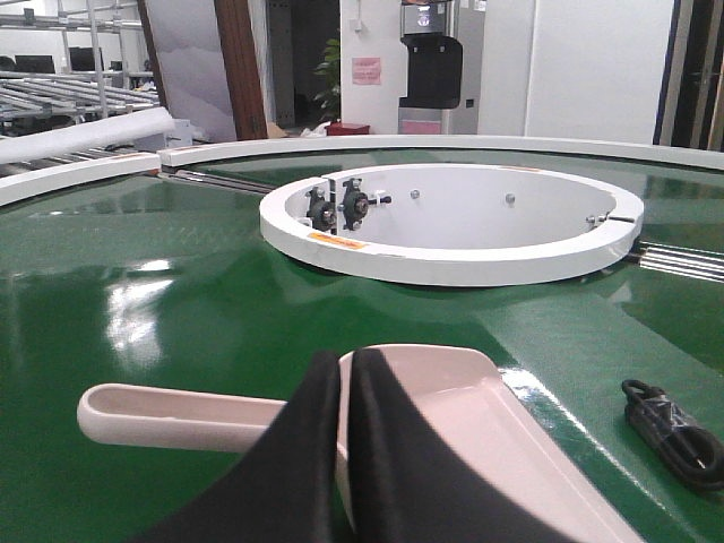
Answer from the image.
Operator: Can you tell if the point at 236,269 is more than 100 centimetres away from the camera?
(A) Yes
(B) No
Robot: B
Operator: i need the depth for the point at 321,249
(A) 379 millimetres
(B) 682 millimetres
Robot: B
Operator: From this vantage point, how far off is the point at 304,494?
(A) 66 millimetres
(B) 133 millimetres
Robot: A
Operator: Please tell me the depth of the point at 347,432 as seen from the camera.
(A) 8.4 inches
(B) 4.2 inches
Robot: B
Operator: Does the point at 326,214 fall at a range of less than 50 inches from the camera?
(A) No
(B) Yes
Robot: B
